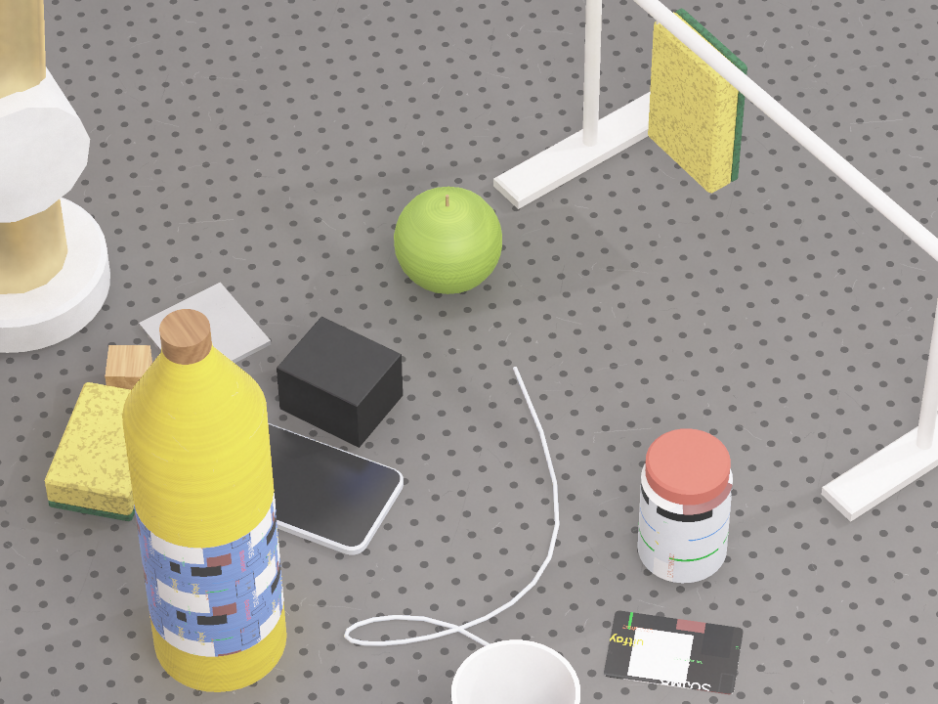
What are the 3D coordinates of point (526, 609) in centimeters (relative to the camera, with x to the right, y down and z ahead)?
(3.8, 17.2, 213.7)

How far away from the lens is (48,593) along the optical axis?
7.054 feet

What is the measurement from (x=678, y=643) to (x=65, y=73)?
0.705 metres

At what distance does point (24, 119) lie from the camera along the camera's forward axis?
7.015 ft

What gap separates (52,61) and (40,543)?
47.1cm

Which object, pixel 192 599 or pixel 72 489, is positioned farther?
pixel 72 489

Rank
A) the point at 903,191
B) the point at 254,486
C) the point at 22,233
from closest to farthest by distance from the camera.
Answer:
1. the point at 254,486
2. the point at 22,233
3. the point at 903,191

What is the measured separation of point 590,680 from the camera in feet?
6.889

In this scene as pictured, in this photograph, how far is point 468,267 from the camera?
2.279 metres

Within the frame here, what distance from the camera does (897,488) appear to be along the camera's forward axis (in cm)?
219.4

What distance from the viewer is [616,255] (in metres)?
2.346

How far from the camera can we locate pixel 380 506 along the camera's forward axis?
2.185 metres

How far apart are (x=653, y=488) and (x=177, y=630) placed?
322mm

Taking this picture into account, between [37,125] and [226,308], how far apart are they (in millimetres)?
232

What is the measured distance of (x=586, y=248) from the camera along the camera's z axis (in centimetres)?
235.1

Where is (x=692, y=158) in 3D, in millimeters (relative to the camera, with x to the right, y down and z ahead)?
(159, -138, 2283)

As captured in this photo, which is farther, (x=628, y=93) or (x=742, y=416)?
(x=628, y=93)
